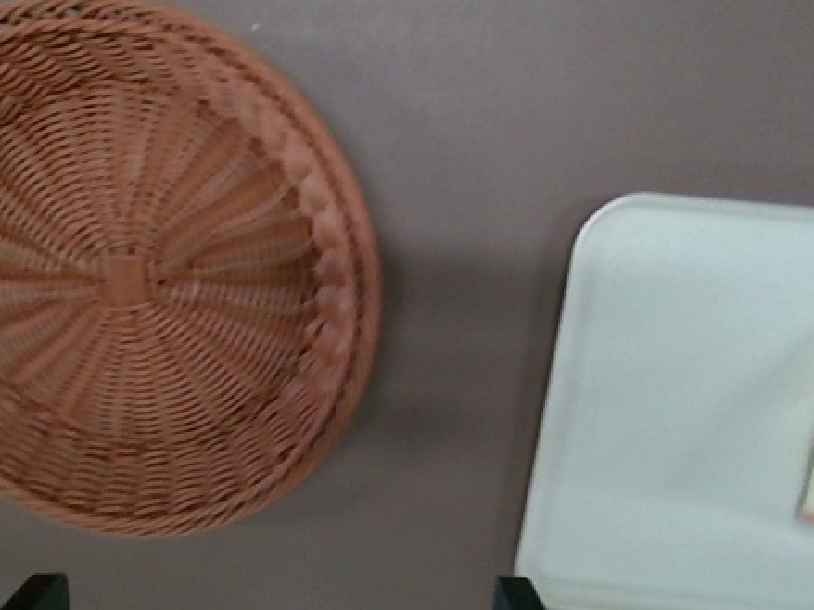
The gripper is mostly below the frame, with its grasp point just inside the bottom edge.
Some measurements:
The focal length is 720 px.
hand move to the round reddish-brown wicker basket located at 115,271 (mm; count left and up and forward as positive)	[119, 58, 275]
